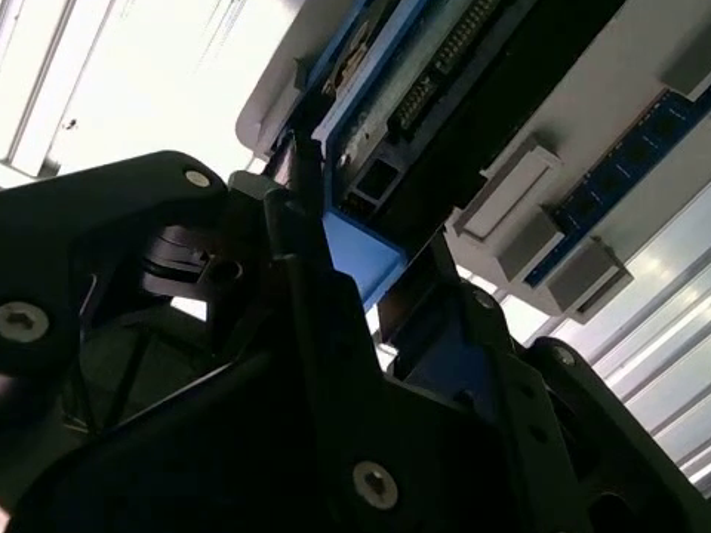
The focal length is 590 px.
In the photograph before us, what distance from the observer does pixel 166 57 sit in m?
0.25

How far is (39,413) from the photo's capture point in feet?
0.21

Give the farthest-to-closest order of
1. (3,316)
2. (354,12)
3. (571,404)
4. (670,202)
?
(670,202), (354,12), (571,404), (3,316)

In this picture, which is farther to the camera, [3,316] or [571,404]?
[571,404]

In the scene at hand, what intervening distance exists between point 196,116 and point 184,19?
0.04 m

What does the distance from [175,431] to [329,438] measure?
0.02 m

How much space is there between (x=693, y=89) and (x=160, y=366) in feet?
4.30

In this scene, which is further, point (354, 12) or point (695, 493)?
point (354, 12)

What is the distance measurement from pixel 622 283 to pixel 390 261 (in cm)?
21.4

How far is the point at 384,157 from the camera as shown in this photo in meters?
0.12

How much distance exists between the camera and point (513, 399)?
0.09 m

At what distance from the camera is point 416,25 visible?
0.13 m

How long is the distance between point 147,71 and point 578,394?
227 millimetres

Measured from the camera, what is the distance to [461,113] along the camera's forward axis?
114 mm

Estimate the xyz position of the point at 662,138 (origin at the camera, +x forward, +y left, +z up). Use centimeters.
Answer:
(25.7, -13.1, 5.5)

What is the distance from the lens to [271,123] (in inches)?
9.76

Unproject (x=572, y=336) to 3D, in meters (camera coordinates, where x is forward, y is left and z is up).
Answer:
(0.357, -0.127, -0.041)

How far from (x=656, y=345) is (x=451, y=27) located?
12.23 inches

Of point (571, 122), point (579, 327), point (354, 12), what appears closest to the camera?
point (354, 12)

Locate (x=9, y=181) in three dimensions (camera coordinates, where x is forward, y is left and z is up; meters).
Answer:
(0.281, 0.174, 0.043)

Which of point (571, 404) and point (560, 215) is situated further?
point (560, 215)

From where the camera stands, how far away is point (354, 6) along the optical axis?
0.23m

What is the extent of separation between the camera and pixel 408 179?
0.12 m
